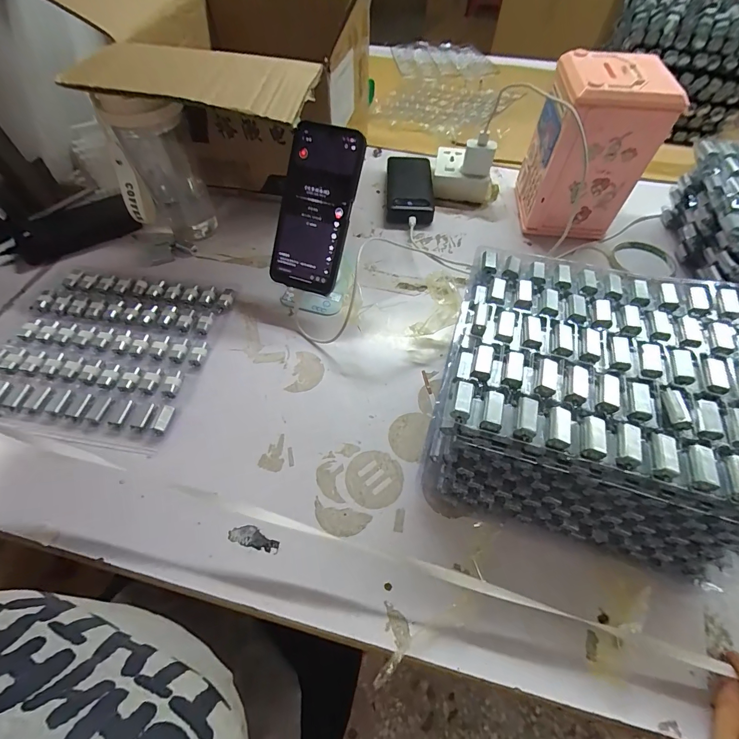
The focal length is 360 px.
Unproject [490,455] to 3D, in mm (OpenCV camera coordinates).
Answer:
(96, 69, 291)

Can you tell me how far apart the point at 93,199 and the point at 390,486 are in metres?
0.62

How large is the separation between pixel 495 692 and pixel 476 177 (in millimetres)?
1056

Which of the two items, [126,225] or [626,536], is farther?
[126,225]

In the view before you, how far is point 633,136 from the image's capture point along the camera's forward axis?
426 millimetres

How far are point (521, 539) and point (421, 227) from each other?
43.5 cm

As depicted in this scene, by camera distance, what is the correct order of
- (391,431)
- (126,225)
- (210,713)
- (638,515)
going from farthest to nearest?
1. (126,225)
2. (391,431)
3. (638,515)
4. (210,713)

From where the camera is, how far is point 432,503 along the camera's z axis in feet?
1.09

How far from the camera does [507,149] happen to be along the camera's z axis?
2.207 ft

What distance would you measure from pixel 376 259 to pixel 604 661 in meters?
0.48

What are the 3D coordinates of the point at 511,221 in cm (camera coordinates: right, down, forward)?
(22.2, -23.1, 56.7)

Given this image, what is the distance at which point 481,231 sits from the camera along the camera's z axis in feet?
1.81

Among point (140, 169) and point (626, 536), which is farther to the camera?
point (140, 169)

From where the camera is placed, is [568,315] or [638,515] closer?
[638,515]

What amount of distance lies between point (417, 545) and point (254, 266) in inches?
16.10

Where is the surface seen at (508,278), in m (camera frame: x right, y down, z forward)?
(0.136, -0.089, 0.356)

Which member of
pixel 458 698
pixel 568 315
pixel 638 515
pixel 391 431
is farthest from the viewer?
pixel 458 698

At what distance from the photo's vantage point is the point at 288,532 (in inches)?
12.73

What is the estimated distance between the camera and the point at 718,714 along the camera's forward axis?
250mm

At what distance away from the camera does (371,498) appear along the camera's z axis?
0.34 m

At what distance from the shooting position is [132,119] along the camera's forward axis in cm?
39.8

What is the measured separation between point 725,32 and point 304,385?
85.5cm

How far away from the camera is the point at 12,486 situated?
34.6cm
